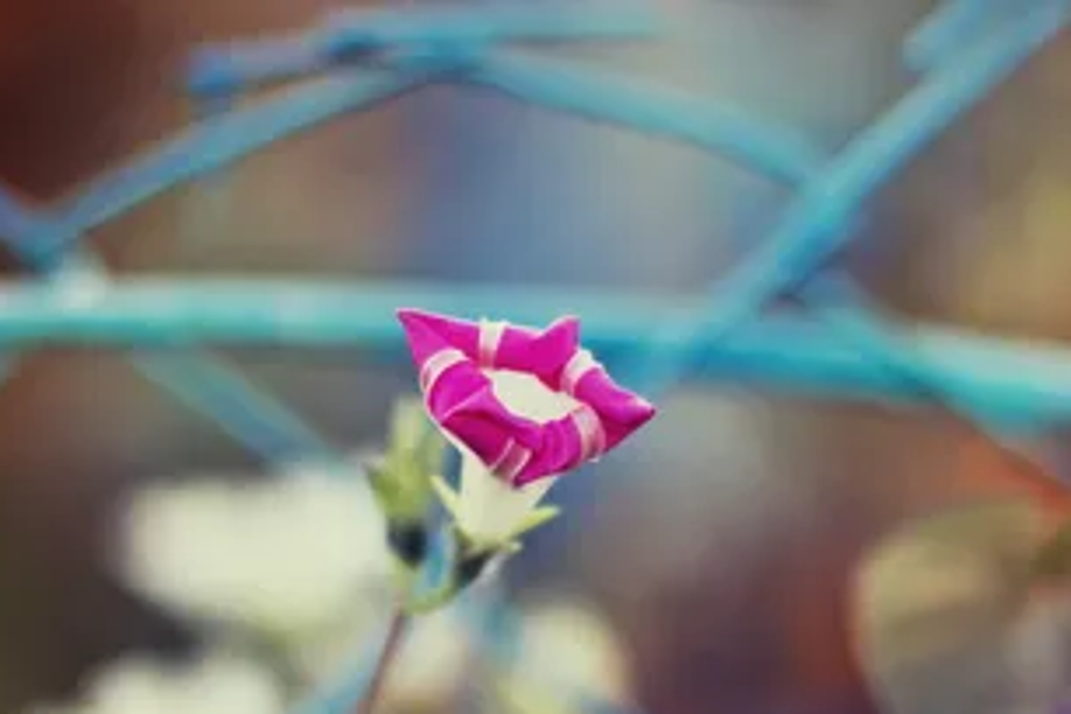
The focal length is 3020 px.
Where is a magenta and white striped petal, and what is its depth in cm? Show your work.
Pixel: (495, 421)
Edges: (411, 348), (628, 435)
Apparent size = sqrt((628 - 411)^2 + (435 - 348)^2) = 234 px
Physical size: about 1.9 cm
Depth = focal length * physical size / apparent size = 3020 * 1.9 / 234 = 24.5 cm
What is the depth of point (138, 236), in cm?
33.2
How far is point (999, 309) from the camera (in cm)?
32.9
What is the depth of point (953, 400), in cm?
32.5
